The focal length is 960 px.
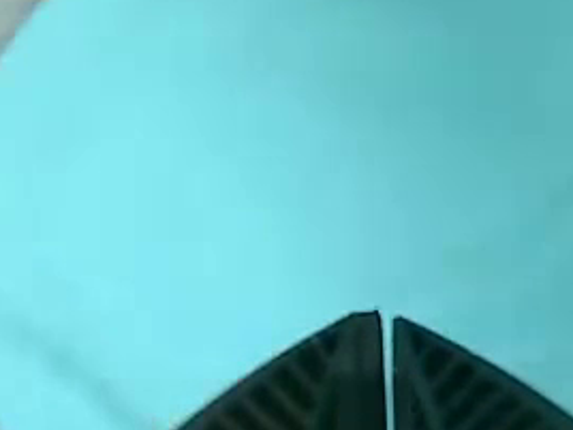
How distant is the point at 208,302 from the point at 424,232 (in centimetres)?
5.4

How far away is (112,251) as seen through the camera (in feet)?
0.779

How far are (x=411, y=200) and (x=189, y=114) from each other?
55 mm

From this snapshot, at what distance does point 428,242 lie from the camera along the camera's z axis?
8.55 inches

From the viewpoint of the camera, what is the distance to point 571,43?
0.201 meters

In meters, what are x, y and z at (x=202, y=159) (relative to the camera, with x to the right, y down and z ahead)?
(-0.019, -0.013, 0.227)

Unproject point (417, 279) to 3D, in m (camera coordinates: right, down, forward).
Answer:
(0.030, 0.015, 0.220)

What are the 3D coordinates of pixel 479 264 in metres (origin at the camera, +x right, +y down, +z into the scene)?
(0.043, 0.011, 0.215)

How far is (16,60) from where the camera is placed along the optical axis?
234 mm

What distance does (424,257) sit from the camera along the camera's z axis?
8.59 inches

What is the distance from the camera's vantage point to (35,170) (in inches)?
9.39

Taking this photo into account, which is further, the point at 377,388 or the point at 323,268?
the point at 323,268

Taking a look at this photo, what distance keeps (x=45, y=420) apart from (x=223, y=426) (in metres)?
0.151

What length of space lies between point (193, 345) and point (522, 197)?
0.086m

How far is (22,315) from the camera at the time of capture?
0.246 m

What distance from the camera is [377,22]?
0.211 meters

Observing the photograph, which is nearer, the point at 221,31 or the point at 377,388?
the point at 377,388

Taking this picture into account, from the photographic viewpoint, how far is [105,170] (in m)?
0.234

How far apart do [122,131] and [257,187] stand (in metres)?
0.034

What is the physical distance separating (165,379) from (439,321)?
68 millimetres
